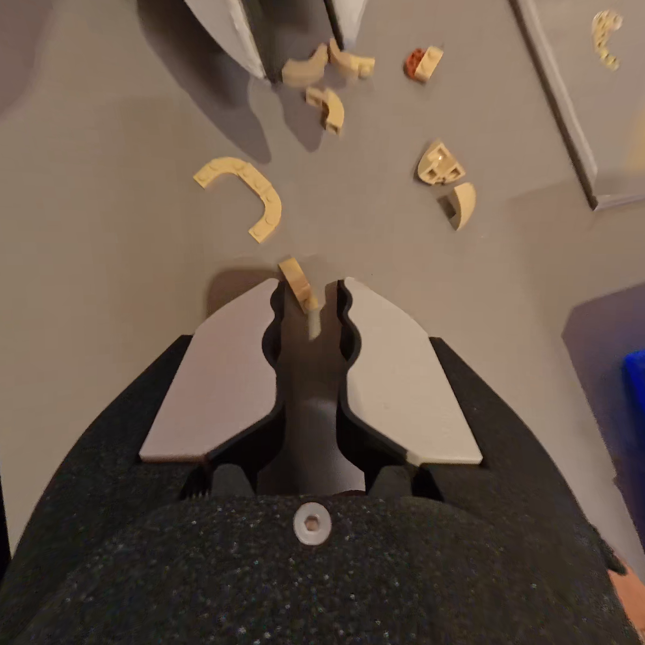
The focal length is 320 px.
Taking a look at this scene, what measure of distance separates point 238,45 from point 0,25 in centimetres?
18.1

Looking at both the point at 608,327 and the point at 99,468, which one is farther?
the point at 608,327

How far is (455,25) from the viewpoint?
0.540 feet

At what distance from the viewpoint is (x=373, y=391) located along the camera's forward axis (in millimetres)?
79

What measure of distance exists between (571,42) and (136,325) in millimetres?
265

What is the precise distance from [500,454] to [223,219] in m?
0.144

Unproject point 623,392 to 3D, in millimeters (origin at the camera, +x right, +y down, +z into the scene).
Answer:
(138, 31, 153)

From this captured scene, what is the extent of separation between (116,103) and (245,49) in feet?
0.370

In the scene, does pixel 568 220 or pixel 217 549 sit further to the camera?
pixel 568 220

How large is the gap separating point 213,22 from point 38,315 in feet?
0.478

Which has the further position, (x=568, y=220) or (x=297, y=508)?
(x=568, y=220)

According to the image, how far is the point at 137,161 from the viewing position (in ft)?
0.503

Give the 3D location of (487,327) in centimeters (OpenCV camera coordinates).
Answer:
(7.8, 0.1, 15.4)

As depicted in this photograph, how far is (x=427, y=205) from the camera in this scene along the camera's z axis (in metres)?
0.157

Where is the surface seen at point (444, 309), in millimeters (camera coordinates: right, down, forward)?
(58, -7, 154)

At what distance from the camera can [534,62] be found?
165mm

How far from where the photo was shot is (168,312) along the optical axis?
0.488 feet

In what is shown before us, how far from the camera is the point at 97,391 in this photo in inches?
5.70

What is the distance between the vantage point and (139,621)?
42 mm

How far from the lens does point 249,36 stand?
86 mm

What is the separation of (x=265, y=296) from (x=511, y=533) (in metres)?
0.087
